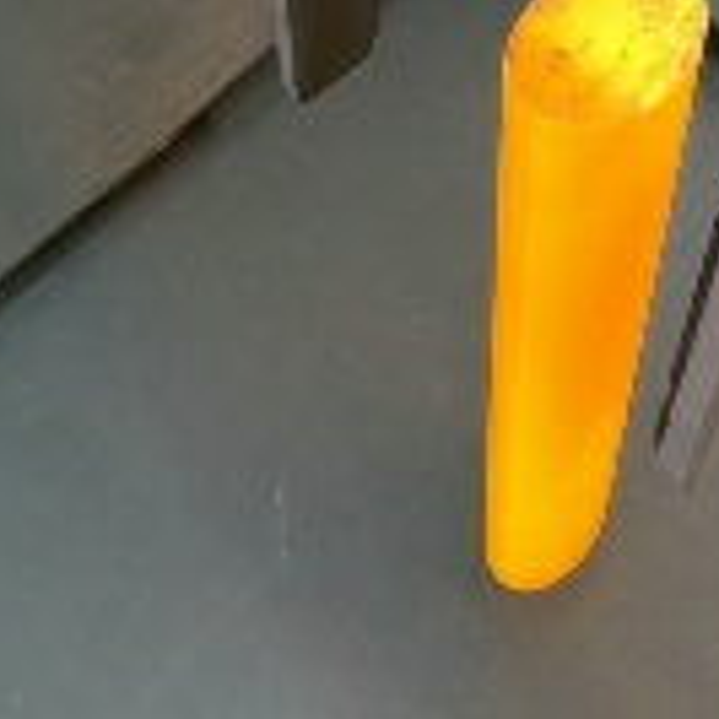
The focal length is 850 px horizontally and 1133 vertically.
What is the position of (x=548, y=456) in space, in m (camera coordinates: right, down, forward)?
(0.035, 0.013, 0.152)

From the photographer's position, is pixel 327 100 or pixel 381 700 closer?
pixel 381 700

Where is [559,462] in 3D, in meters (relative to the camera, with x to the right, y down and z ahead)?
(0.037, 0.014, 0.154)

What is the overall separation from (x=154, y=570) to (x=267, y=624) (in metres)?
0.029

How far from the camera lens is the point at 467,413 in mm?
209

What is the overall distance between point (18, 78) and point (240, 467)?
0.101m

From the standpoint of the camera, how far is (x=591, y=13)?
0.384ft

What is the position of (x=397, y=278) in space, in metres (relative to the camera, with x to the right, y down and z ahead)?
(0.011, -0.016, 0.231)

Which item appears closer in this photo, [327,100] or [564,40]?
[564,40]

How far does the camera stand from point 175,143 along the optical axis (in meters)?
0.264

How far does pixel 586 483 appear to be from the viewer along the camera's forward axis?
0.533ft

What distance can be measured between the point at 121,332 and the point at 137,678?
75 mm

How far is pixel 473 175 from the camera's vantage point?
24.8 centimetres

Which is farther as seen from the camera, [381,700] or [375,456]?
[375,456]

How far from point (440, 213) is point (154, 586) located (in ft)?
0.357

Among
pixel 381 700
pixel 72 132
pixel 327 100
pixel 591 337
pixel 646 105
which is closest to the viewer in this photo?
pixel 646 105

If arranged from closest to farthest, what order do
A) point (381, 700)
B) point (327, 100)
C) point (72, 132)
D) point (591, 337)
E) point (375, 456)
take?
point (591, 337) → point (381, 700) → point (375, 456) → point (72, 132) → point (327, 100)

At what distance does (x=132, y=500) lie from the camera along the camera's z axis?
0.676ft

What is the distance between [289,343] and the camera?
0.224 metres

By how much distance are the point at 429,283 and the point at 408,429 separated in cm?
3.6

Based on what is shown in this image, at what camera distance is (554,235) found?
0.386ft

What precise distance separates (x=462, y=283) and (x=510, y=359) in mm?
90

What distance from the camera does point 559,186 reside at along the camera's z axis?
0.112 meters
